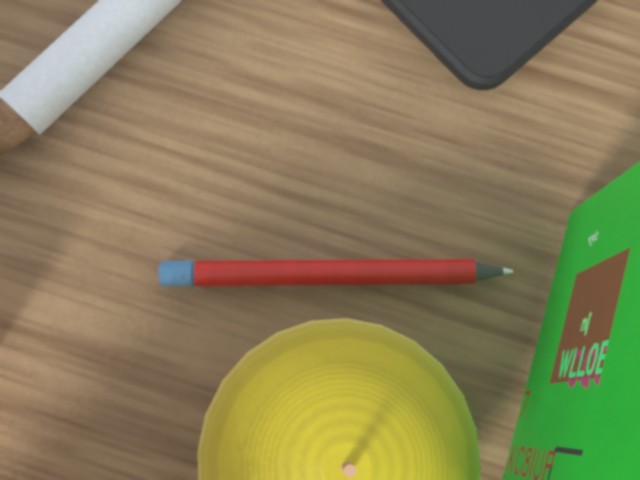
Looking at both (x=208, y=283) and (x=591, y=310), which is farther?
(x=208, y=283)

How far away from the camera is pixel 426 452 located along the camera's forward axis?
6.63 inches

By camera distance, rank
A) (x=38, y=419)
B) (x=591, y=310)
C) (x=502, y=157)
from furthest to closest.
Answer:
1. (x=502, y=157)
2. (x=38, y=419)
3. (x=591, y=310)

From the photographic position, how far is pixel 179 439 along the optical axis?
227 millimetres

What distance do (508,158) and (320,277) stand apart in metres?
0.073

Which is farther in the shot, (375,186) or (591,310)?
(375,186)

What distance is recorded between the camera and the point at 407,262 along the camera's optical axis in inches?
9.19

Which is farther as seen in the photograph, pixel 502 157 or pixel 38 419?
pixel 502 157

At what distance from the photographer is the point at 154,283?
236 millimetres

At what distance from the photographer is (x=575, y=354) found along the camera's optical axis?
0.647 ft

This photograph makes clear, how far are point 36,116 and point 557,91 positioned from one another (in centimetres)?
16.6

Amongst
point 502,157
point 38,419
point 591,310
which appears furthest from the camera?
point 502,157

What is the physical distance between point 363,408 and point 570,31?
159 millimetres

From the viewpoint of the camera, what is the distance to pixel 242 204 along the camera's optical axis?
0.797 feet

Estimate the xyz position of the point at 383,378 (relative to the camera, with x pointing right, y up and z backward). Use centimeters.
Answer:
(1.4, -3.1, -17.3)

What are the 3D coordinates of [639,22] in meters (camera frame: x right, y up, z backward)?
(0.108, 0.074, -0.261)

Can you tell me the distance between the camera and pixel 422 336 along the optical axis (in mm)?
235

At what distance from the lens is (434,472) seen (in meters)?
0.168

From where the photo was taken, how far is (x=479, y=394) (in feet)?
0.762

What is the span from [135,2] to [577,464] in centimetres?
18.1

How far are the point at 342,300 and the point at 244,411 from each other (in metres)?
0.070

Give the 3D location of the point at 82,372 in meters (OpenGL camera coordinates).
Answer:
(-0.071, -0.039, -0.230)
